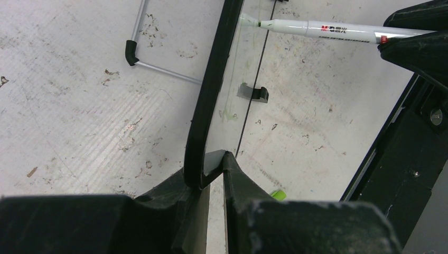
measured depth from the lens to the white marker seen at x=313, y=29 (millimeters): 145
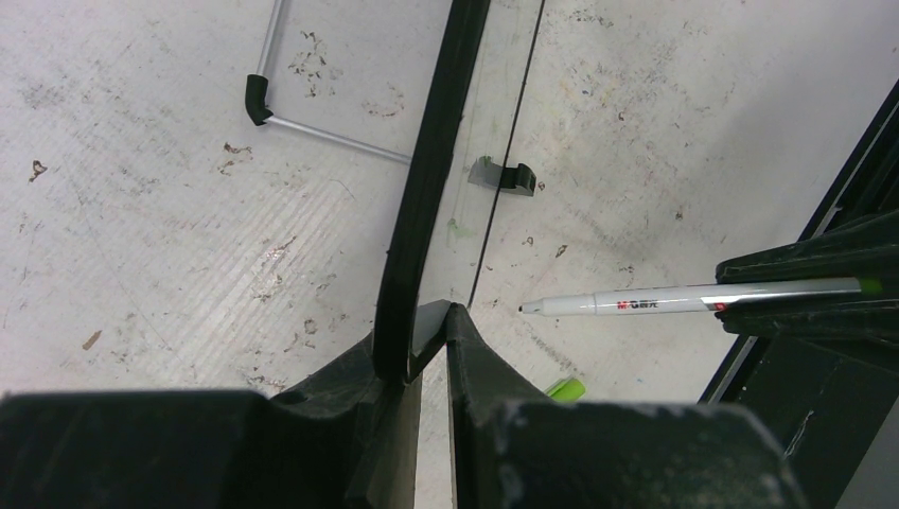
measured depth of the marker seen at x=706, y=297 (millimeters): 171
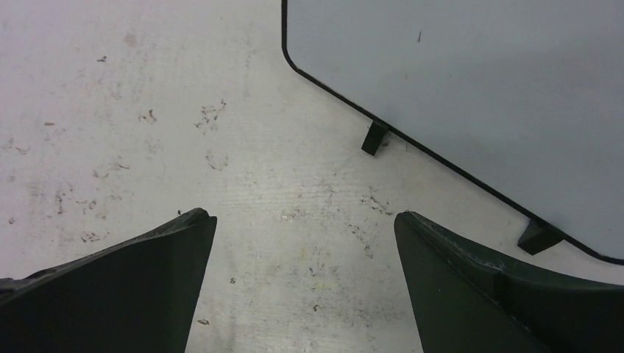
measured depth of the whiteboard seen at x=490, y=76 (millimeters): 179
